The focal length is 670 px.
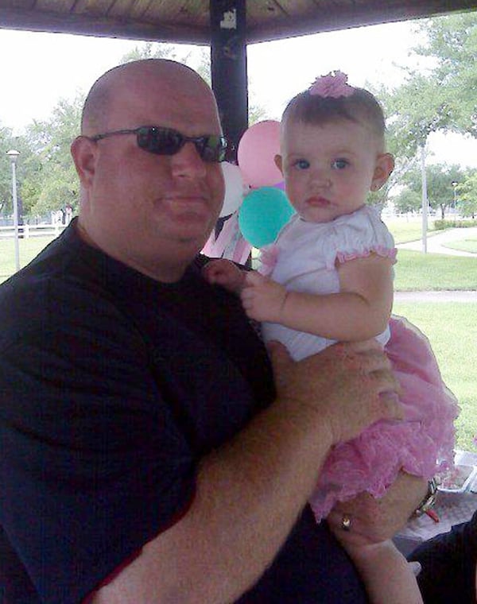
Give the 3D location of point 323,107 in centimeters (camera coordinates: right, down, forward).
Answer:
(19, -44, 151)

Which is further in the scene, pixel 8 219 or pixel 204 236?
pixel 8 219

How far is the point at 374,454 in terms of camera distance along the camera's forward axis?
1.43m

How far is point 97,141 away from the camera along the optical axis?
1.40 metres

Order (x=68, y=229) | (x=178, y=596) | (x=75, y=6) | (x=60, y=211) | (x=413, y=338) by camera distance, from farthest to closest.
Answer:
1. (x=60, y=211)
2. (x=75, y=6)
3. (x=413, y=338)
4. (x=68, y=229)
5. (x=178, y=596)

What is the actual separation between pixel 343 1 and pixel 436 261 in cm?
565

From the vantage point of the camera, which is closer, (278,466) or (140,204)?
(278,466)

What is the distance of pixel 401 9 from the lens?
2.90m

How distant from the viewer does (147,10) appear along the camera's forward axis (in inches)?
115

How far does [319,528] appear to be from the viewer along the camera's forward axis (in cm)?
145

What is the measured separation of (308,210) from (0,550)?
0.95 metres

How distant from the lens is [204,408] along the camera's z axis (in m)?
1.19

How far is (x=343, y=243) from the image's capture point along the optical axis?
1460 millimetres

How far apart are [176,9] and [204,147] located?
180 cm

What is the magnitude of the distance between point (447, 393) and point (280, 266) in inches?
21.0

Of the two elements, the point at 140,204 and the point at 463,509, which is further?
the point at 463,509

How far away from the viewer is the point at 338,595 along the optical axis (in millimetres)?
1368

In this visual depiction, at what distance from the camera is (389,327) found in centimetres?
170

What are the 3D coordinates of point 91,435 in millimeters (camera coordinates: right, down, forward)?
(-212, 194, 969)

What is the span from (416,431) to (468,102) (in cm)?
433

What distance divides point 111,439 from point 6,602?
39cm

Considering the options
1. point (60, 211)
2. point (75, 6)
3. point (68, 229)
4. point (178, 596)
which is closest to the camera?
point (178, 596)

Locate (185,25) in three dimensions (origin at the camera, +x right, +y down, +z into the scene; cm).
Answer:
(-25, -128, 311)
